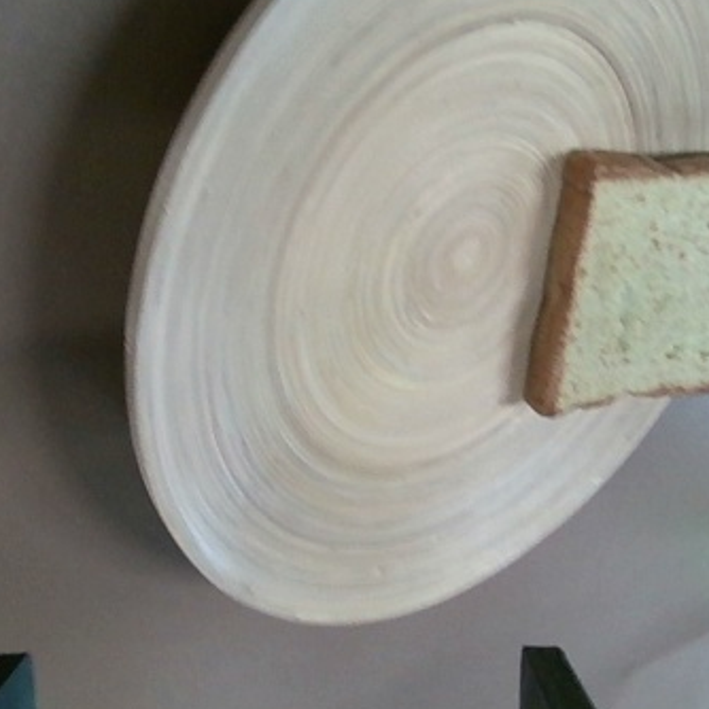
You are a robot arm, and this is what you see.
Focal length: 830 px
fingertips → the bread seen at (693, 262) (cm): 26.7
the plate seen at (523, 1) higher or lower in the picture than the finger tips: higher
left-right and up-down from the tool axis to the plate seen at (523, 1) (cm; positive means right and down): 7.2, -16.9
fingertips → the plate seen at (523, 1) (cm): 21.9
